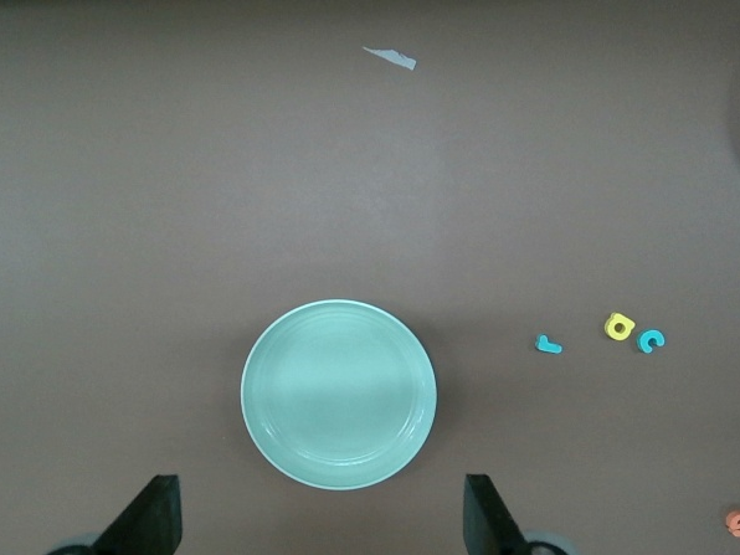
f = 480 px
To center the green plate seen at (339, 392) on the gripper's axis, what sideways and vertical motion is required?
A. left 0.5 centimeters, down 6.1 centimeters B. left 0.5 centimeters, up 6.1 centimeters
A.
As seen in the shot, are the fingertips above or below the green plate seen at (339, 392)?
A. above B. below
B.
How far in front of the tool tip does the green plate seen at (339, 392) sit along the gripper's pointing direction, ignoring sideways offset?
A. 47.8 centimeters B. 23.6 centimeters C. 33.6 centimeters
C.
